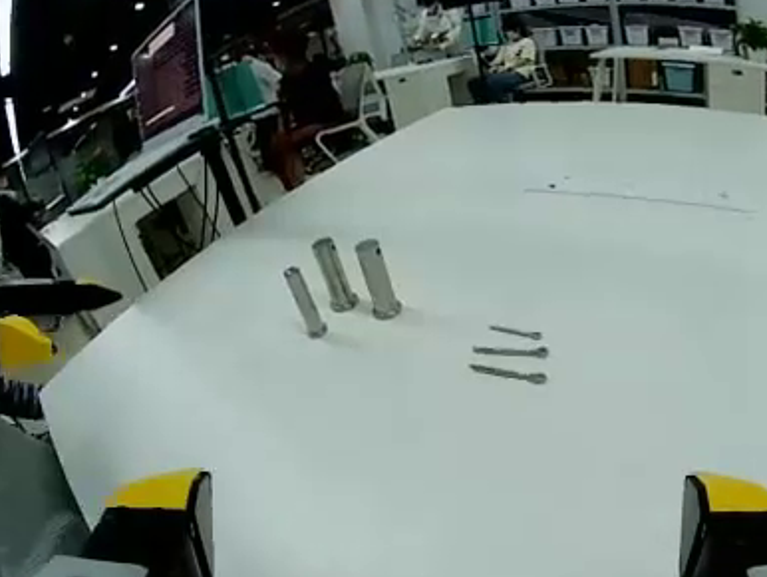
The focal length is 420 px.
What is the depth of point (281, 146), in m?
2.248
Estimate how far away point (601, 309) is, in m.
0.301
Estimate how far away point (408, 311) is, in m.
0.352
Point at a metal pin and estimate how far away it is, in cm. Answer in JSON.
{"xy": [344, 299], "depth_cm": 37.1}
